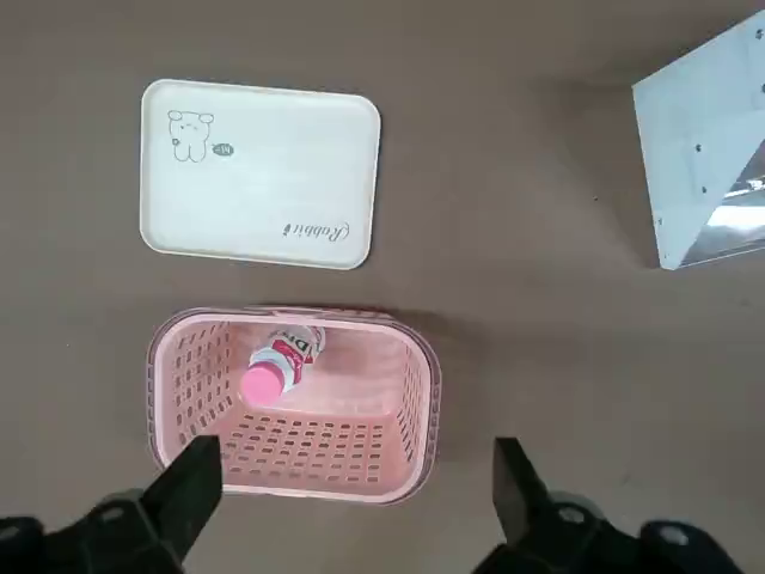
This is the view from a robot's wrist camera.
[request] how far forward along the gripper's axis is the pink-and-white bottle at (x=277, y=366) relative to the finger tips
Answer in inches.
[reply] Projected onto the approach axis, the distance from the fingertips to the pink-and-white bottle at (x=277, y=366) comes to 11.4 in.
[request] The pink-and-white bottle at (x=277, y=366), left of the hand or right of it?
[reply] In the photo, the pink-and-white bottle at (x=277, y=366) is found to the left of the gripper.
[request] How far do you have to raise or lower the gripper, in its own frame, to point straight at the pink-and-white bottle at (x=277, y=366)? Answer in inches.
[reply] The TCP, moving up or down in the tool frame to center on the pink-and-white bottle at (x=277, y=366), needs to go 2.3 in down.
